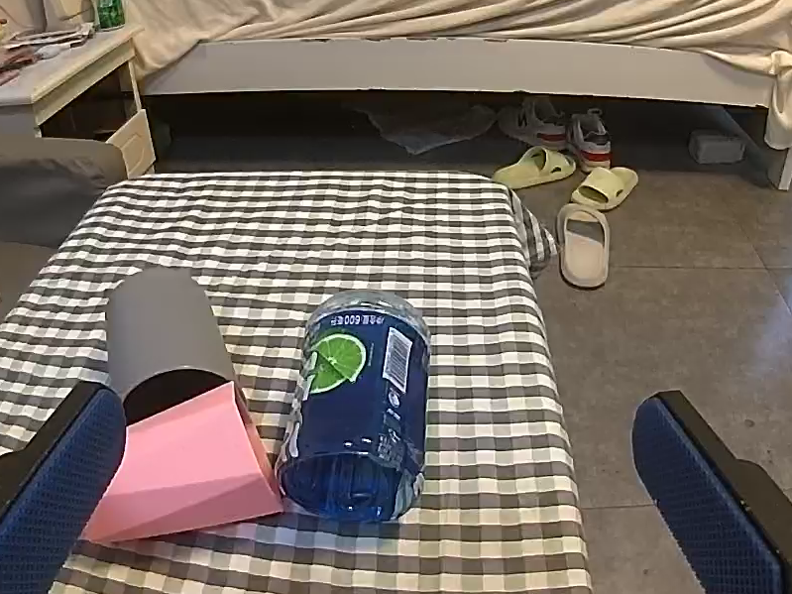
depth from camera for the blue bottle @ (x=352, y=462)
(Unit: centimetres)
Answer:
Estimated at 25.2 cm.
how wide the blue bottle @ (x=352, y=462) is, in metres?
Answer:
0.062 m, roughly.
